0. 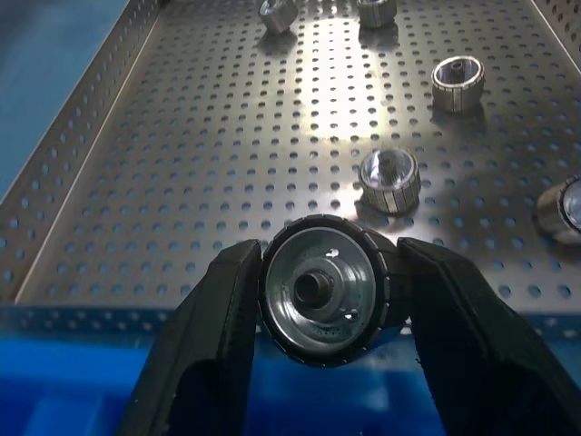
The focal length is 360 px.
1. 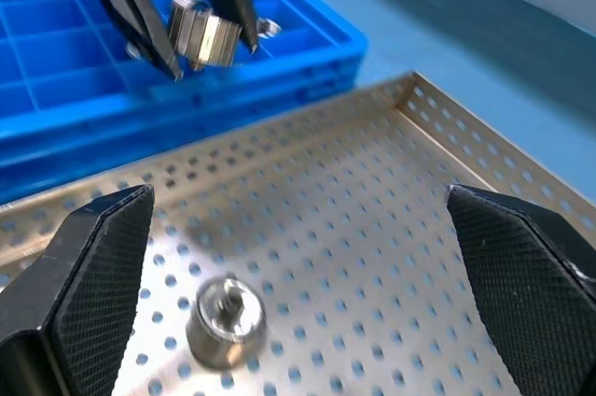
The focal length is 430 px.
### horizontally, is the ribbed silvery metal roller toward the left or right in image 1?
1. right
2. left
2

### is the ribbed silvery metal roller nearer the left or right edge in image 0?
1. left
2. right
2

